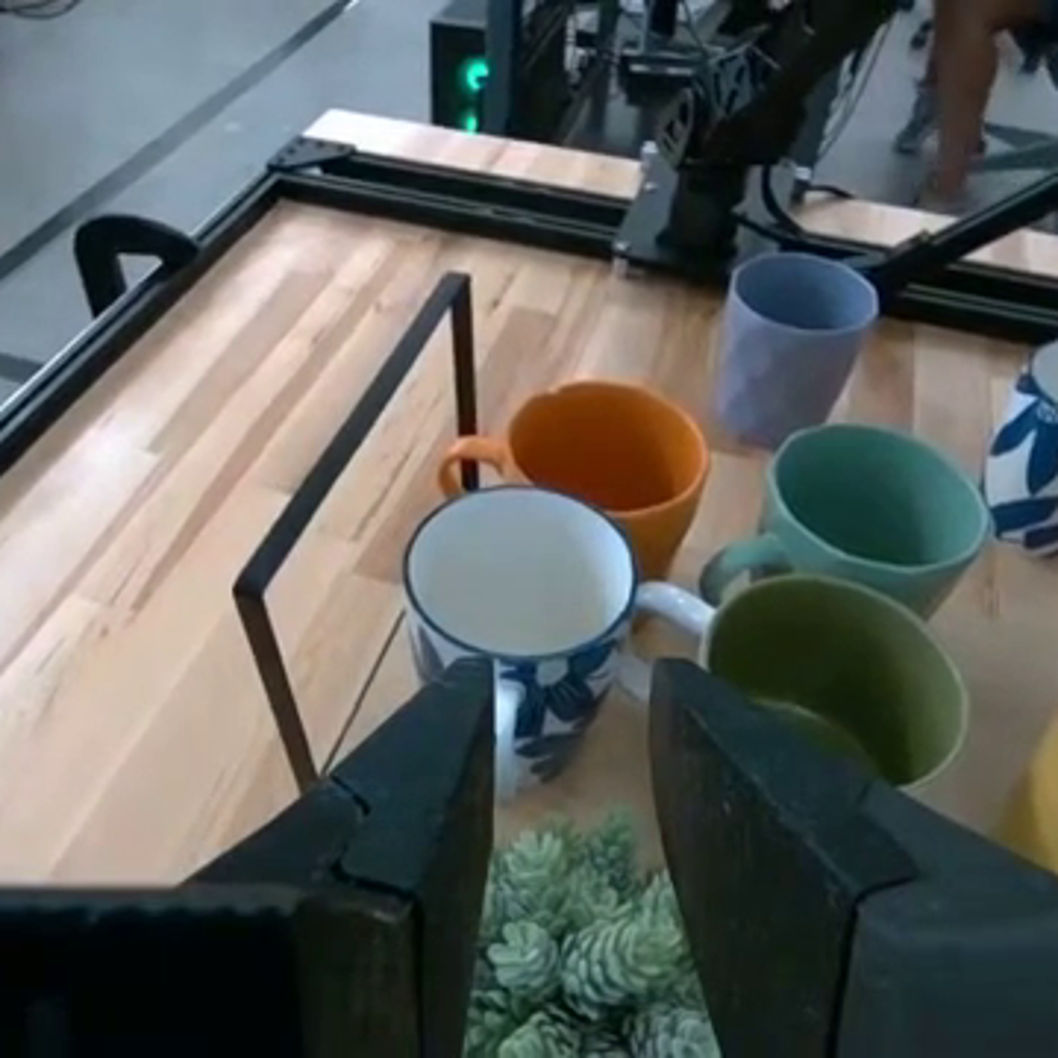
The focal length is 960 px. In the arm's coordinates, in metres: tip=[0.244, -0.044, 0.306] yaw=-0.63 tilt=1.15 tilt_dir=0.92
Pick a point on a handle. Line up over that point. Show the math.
Handle: pixel (474, 451)
Going straight down, the gripper lands: below the picture
Offset right in the picture ≈ -0.013 m
Offset up in the picture ≈ 0.266 m
Picture right, in the arm's axes = (cos(yaw), sin(yaw)) = (cos(-0.63), sin(-0.63)) = (0.808, -0.589)
Picture up, in the arm's axes = (-sin(yaw), cos(yaw)) = (0.589, 0.808)
Move = offset right × picture right + offset up × picture up = -0.013 × (0.808, -0.589) + 0.266 × (0.589, 0.808) = (0.146, 0.223) m
Goal = tip + move = (0.244, -0.044) + (0.146, 0.223) = (0.390, 0.179) m
Length of the move = √(0.146² + 0.223²) = 0.267 m
Lined up before the move (within 0.02 m)? 0.267 ≥ 0.02, so no
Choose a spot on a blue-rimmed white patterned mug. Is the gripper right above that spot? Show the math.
Blue-rimmed white patterned mug: pixel (521, 559)
Going straight down, the gripper lands: below the picture
Offset right in the picture ≈ 0.006 m
Offset up in the picture ≈ 0.189 m
Picture right, in the arm's axes = (cos(yaw), sin(yaw)) = (cos(-0.63), sin(-0.63)) = (0.808, -0.589)
Picture up, in the arm's axes = (-sin(yaw), cos(yaw)) = (0.589, 0.808)
Move = offset right × picture right + offset up × picture up = 0.006 × (0.808, -0.589) + 0.189 × (0.589, 0.808) = (0.116, 0.149) m
Goal = tip + move = (0.244, -0.044) + (0.116, 0.149) = (0.360, 0.105) m
Length of the move = √(0.116² + 0.149²) = 0.189 m
Lined up (within 0.02 m)? 0.189 ≥ 0.02, so no
